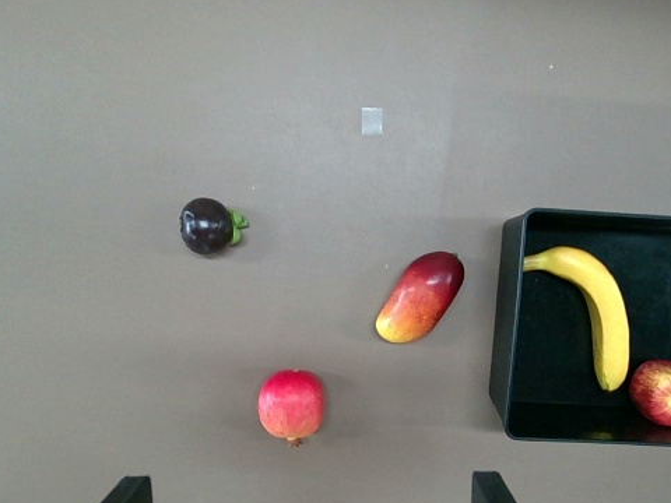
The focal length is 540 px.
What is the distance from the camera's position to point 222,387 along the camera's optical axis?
25.50 inches

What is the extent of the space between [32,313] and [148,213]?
186mm

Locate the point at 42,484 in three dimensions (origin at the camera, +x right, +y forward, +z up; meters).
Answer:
(-0.361, 0.657, -0.287)

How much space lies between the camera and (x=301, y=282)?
0.641 metres

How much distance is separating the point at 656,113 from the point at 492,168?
0.662 feet

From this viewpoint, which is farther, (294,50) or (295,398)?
(294,50)

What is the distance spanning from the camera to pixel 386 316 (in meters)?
0.606

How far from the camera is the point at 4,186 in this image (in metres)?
0.640

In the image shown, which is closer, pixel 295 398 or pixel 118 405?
pixel 295 398

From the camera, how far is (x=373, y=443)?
0.649 metres

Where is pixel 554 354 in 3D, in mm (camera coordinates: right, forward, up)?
(265, 641, -124)

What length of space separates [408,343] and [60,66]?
0.513 meters

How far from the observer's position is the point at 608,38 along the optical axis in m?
0.624

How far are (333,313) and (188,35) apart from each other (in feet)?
1.176

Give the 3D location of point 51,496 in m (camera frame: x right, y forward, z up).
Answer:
(-0.352, 0.657, -0.303)

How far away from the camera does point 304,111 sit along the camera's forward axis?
24.86 inches

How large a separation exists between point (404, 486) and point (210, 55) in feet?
1.844

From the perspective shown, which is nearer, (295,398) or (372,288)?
(295,398)

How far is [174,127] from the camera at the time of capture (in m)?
0.634

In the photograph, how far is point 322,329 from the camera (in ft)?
2.109

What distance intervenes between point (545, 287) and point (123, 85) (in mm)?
544
